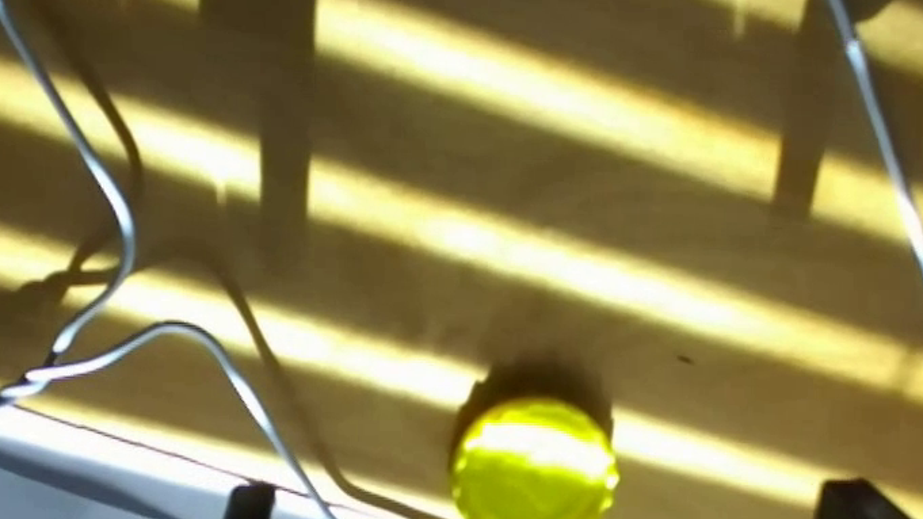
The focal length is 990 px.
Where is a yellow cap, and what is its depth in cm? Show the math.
Location: (536, 460)
Opposite edges: (456, 503), (610, 445)
Size in pixels = √((610 - 456)² + (503 - 445)²) = 165 px
Physical size ≈ 3.1 cm
Depth = focal length × physical size / size in pixels = 990 × 3.1 / 165 = 18.6 cm
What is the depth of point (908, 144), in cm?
17.8
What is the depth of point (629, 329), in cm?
18.6
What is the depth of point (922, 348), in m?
0.19
